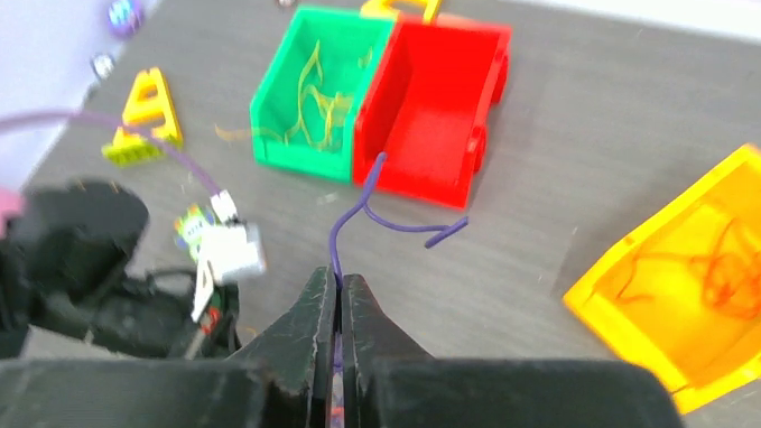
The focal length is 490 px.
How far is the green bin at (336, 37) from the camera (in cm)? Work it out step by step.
Actual span ≈ 18.7 cm
Opposite edges: (293, 169), (337, 9)
Span in pixels = √((337 − 293)² + (169 − 9)²) = 166 px
Depth = focal length × actual span / span in pixels = 490 × 18.7 / 166 = 55.2 cm
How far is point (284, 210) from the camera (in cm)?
55.2
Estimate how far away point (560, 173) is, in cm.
48.8
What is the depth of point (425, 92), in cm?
56.1
